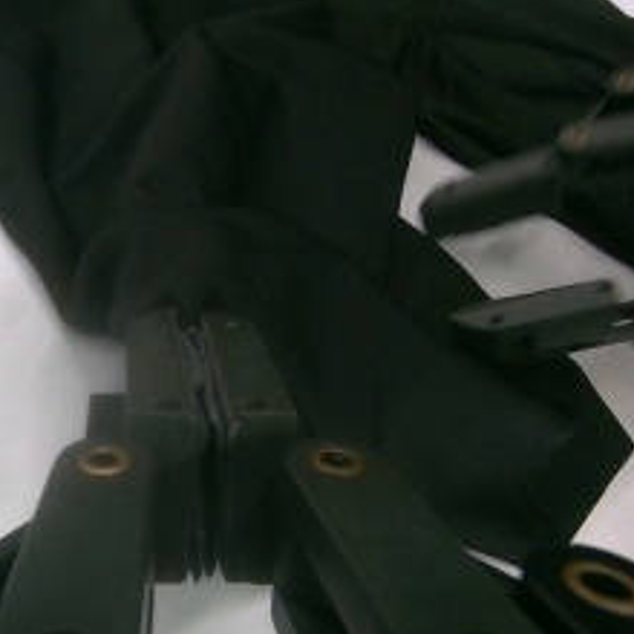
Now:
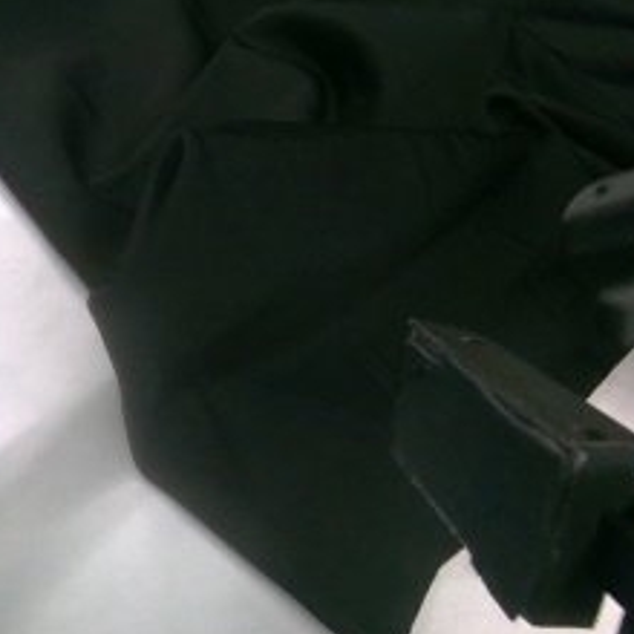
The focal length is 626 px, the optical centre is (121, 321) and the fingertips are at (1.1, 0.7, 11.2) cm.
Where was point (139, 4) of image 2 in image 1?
[98, 7]
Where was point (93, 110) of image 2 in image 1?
[56, 112]
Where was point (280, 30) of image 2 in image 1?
[228, 40]
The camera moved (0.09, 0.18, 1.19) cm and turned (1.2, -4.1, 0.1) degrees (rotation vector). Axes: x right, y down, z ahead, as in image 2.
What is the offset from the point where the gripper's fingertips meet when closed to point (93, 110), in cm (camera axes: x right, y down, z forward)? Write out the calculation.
Same point in image 1: (56, 112)
Lens distortion: small
Without the rotation = (56, 112) rotated by (-1.2, 4.1, -0.1) degrees = (101, 128)
Shift in y = 128 - 110 = 18 px
Pixels from centre = 128 - 321 = -193 px
Depth = (focal length × move down - pixels from centre × move ahead) / shift = (626 × 0.18 - (-193) × 1.19) / 18 = (112.68 - (-229.67)) / 18 = 342.35 / 18 = 19.0 cm
Right of the camera = (x - centre x) × depth / focal length = (93 - 121) × 19.0 / 626 = -0.8 cm
Down from the camera = (y - centre y) × depth / focal length = (110 - 321) × 19.0 / 626 = -6.4 cm
Offset = (right, down, depth) - fingertips = (-0.8, -6.4, 19.0) - (1.1, 0.7, 11.2) = (-1.9, -7.1, 7.8) cm
Between the fingers? no
